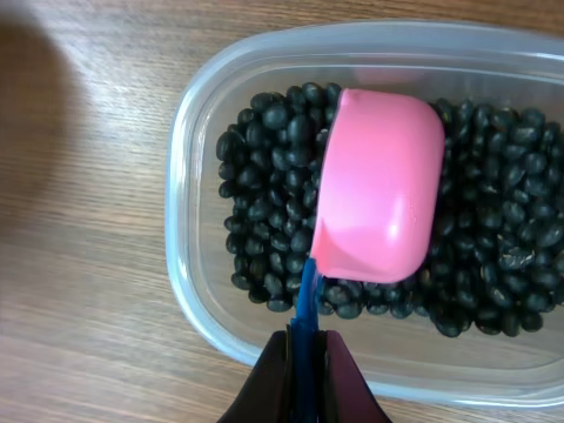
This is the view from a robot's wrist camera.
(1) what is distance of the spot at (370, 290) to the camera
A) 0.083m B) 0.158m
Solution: B
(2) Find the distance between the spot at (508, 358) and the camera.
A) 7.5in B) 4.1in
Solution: A
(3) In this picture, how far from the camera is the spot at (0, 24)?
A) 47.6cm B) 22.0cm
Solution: B
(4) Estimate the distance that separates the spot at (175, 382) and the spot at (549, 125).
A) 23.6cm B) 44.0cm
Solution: A
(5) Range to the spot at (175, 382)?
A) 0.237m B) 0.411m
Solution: A
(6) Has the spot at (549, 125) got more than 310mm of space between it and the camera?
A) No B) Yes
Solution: A
